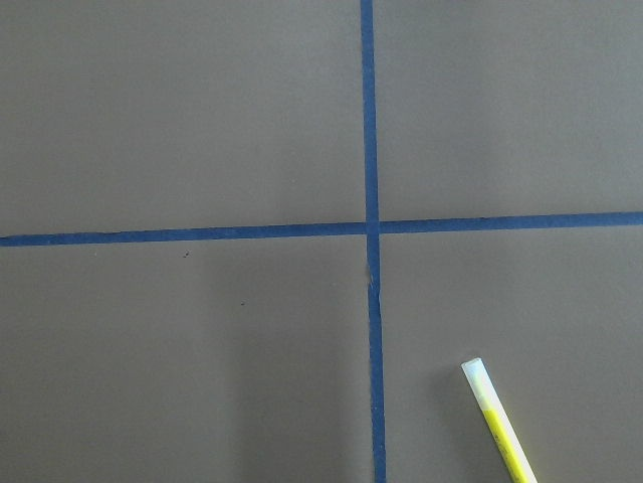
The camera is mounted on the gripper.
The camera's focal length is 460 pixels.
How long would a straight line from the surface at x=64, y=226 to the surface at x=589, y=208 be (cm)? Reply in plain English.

distance from the surface at x=64, y=226 to the surface at x=589, y=208 is roughly 44.2 cm

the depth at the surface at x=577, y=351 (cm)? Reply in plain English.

The surface at x=577, y=351 is at a depth of 35.5 cm.

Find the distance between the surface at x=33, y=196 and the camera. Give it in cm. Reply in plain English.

The distance from the camera to the surface at x=33, y=196 comes out to 42.2 cm.

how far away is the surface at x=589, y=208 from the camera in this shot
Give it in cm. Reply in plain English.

From the lens, the surface at x=589, y=208 is about 36.2 cm away.

